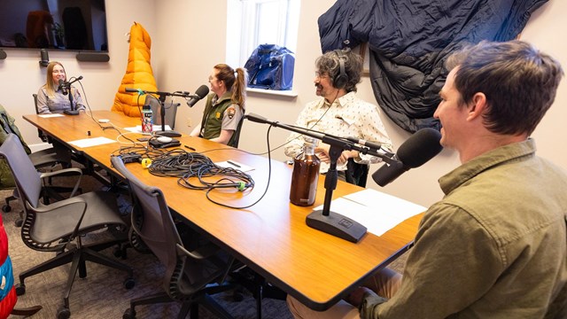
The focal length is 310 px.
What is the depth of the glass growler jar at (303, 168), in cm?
124.1
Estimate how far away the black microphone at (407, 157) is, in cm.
88.8
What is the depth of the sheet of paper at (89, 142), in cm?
212.3
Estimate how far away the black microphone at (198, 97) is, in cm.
222.4
